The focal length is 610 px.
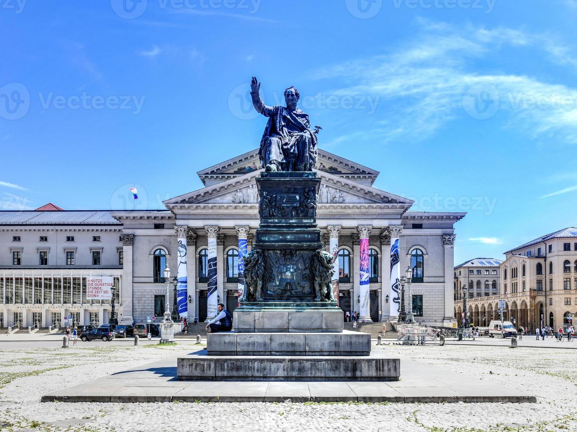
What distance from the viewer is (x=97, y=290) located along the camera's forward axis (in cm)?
7400

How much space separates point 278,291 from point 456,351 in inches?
1064

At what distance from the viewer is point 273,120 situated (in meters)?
15.4

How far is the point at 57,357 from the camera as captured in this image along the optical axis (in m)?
30.4

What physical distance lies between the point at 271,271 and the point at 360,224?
5281cm

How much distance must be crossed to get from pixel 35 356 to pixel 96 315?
48.0 meters

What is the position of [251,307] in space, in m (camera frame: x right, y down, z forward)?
(-0.84, 2.07, 13.77)

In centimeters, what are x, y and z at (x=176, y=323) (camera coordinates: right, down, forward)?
(-1173, 1124, 6338)

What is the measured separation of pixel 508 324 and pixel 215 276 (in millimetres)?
36050

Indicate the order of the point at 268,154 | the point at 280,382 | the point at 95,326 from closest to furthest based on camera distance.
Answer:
the point at 280,382
the point at 268,154
the point at 95,326

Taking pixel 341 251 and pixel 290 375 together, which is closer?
pixel 290 375

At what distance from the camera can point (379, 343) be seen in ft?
144

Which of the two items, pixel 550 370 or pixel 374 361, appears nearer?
pixel 374 361

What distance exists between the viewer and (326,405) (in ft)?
35.3

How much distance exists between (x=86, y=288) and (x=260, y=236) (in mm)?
66394

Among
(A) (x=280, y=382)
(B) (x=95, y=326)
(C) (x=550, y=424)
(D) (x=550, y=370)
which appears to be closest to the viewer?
(C) (x=550, y=424)

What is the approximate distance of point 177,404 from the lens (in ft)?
36.0

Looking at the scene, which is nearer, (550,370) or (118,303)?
(550,370)

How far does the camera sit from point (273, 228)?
1410cm

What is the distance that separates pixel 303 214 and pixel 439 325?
63438 mm

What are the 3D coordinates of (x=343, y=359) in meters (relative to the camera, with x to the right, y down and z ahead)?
(1.15, 3.01, 12.75)

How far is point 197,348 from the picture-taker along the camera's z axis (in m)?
38.8

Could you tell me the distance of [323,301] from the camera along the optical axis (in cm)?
1377
